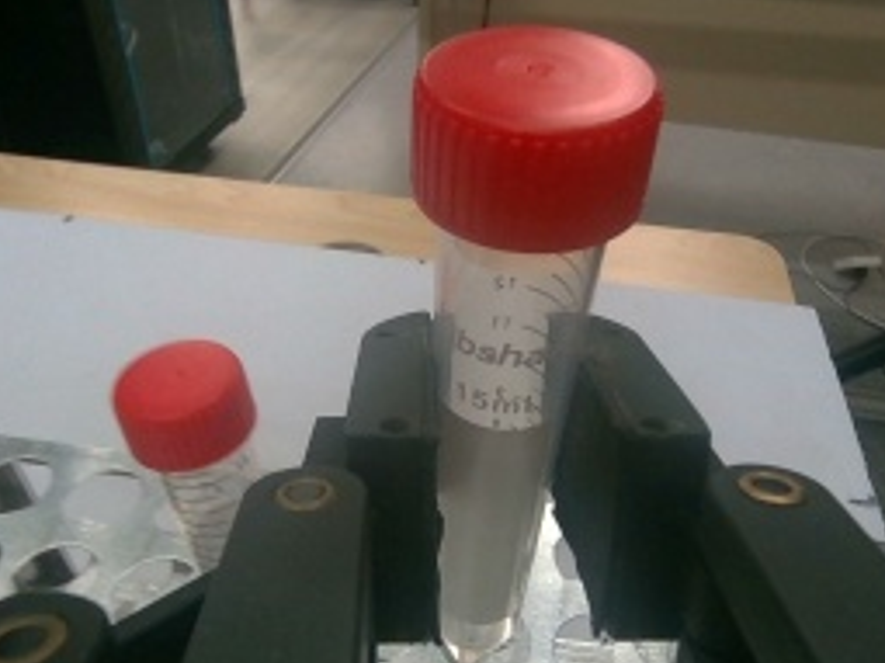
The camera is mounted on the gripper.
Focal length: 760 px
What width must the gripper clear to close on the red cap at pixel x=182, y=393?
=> 0.019 m
